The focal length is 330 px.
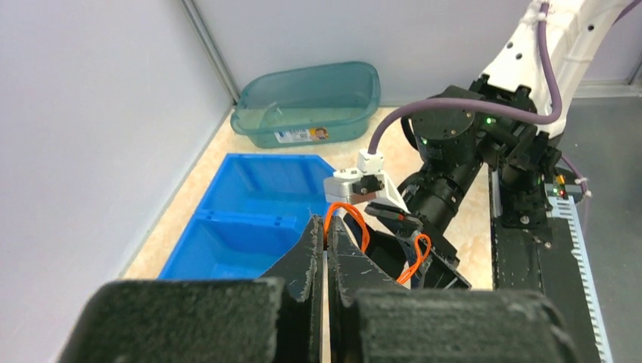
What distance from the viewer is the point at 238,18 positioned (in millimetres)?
843

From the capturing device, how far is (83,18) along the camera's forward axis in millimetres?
610

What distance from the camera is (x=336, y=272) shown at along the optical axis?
8.4cm

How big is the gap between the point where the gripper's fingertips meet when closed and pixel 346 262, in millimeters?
58

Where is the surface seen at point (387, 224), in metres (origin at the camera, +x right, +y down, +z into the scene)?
(0.059, 0.042, 0.319)

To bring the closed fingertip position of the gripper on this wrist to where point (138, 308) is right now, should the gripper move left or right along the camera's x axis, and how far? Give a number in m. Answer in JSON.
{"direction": "left", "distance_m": 0.019}

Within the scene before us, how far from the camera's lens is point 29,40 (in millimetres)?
536

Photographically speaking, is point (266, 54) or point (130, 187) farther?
point (266, 54)

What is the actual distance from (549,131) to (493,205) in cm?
17.6

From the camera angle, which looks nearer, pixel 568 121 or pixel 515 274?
pixel 515 274

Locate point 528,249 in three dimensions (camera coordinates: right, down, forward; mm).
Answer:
(332, 111, 531)

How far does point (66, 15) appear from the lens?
0.582 metres

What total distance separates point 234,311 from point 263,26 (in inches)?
36.39

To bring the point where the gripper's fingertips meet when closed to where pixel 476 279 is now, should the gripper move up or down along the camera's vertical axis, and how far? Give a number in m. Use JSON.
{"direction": "down", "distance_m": 0.138}

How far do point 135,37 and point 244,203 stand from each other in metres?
0.437

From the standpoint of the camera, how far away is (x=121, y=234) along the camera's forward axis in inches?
28.12

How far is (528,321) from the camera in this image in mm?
31

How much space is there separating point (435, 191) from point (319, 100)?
0.634m

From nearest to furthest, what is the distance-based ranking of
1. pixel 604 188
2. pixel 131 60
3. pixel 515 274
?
pixel 515 274, pixel 604 188, pixel 131 60

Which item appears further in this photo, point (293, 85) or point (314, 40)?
point (293, 85)

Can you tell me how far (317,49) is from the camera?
0.859m

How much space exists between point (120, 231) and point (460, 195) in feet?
2.307

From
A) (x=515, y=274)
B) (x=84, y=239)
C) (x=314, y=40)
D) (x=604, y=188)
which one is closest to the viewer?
(x=515, y=274)

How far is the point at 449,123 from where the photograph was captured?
29.3 centimetres

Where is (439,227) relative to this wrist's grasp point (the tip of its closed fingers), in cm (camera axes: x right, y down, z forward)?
(11.6, 2.8, 18.5)

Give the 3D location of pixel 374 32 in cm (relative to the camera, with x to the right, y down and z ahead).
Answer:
(11.7, -36.1, 79.0)

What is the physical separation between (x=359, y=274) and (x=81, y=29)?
2.522ft
